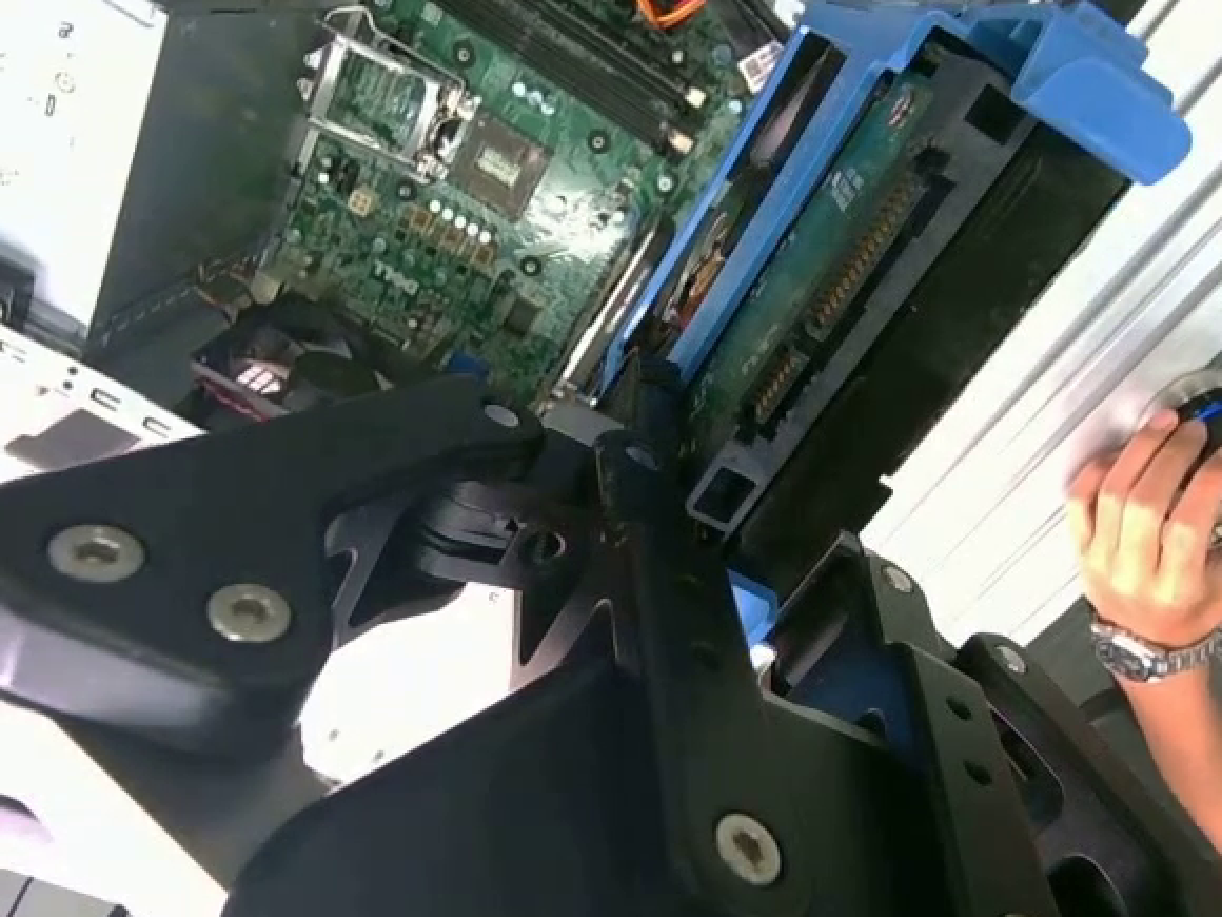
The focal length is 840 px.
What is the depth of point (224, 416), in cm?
34.4
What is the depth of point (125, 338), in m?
0.35
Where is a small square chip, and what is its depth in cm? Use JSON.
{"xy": [498, 167], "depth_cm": 42.5}
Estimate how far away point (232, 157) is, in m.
0.37
